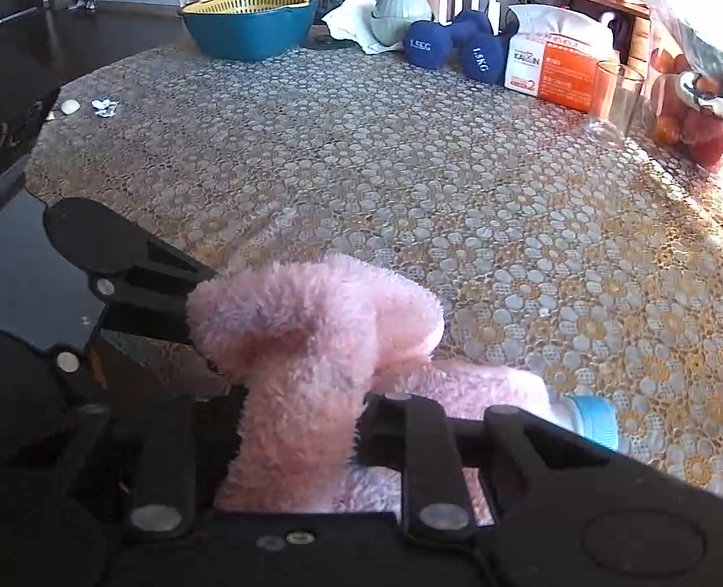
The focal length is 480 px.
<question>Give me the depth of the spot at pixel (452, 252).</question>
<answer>31.6 cm from the camera.</answer>
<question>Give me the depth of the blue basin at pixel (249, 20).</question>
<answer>52.6 cm from the camera.</answer>
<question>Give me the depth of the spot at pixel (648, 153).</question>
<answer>44.1 cm from the camera.</answer>
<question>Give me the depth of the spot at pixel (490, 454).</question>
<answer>8.8 cm from the camera.</answer>
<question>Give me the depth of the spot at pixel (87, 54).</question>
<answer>234.7 cm from the camera.</answer>
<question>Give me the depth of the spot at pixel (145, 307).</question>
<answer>17.2 cm from the camera.</answer>
